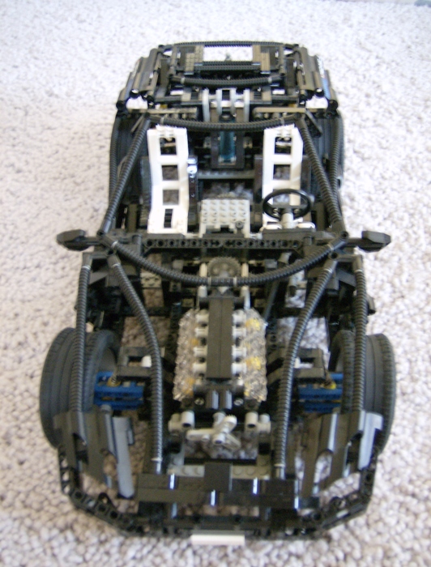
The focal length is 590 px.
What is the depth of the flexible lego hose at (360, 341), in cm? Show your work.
Opposite edges: (360, 255), (359, 410)
Actual size ≈ 10.1 cm
Apparent size = √((360 − 359)² + (410 − 255)²) = 155 px
Distance = focal length × actual size ÷ apparent size = 590 × 10.1 ÷ 155 = 38.4 cm
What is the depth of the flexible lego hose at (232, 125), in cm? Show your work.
Opposite edges: (151, 120), (296, 119)
Actual size ≈ 11.1 cm
Apparent size = √((296 − 151)² + (120 − 119)²) = 145 px
Distance = focal length × actual size ÷ apparent size = 590 × 11.1 ÷ 145 = 45.2 cm
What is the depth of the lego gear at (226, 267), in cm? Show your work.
Opposite edges: (207, 267), (240, 267)
Actual size ≈ 2.6 cm
Apparent size = 240 − 207 = 33 px
Distance = focal length × actual size ÷ apparent size = 590 × 2.6 ÷ 33 = 46.5 cm
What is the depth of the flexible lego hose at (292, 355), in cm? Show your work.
Opposite edges: (327, 259), (274, 477)
Actual size ≈ 14.1 cm
Apparent size = √((327 − 274)² + (477 − 259)²) = 224 px
Distance = focal length × actual size ÷ apparent size = 590 × 14.1 ÷ 224 = 37.1 cm
